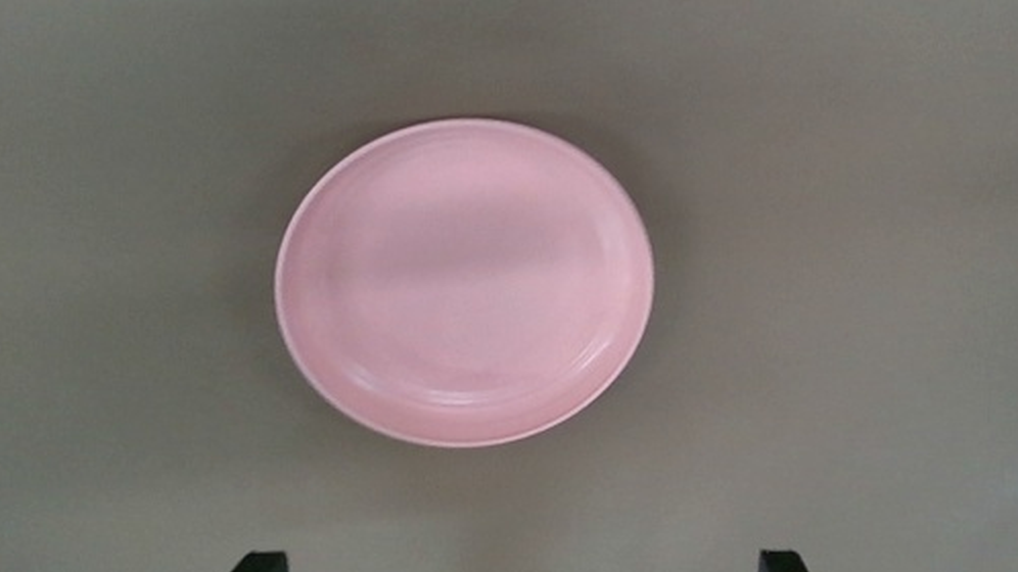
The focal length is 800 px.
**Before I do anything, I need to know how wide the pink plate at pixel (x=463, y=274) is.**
19.6 centimetres

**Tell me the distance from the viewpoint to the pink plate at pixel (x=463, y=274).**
43.7 centimetres

